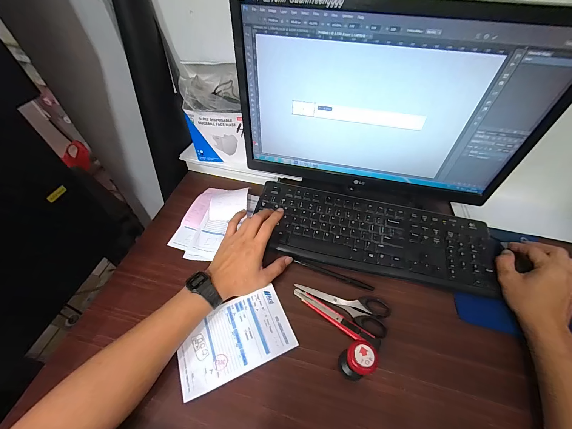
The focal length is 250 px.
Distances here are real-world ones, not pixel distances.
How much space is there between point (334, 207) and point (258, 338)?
0.273 meters

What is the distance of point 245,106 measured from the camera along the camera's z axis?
0.401 meters

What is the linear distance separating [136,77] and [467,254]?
686mm

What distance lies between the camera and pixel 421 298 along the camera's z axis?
15.76 inches

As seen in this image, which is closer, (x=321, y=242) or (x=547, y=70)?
(x=547, y=70)

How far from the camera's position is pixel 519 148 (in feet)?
1.165

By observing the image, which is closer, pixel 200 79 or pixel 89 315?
pixel 89 315

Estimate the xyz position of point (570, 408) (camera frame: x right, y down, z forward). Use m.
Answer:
(0.338, 0.230, 0.291)

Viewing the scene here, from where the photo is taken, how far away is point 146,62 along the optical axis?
17.61 inches

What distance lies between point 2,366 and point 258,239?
0.620 meters

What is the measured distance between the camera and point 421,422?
316 mm

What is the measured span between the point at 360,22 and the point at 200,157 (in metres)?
0.387

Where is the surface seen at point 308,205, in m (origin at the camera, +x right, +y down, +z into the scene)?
(0.045, -0.017, 0.496)

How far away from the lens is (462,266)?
421 mm

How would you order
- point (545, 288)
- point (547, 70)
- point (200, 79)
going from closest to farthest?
point (547, 70)
point (545, 288)
point (200, 79)

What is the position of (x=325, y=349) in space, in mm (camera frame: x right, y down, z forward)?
(57, 198, 358)

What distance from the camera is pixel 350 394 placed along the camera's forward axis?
1.077ft

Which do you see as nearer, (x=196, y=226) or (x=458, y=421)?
(x=458, y=421)

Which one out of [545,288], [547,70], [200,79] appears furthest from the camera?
[200,79]

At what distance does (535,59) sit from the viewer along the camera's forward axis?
0.281 m

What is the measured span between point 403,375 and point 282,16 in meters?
0.500

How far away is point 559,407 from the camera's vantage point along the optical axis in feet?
0.978

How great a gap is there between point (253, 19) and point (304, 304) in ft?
1.349
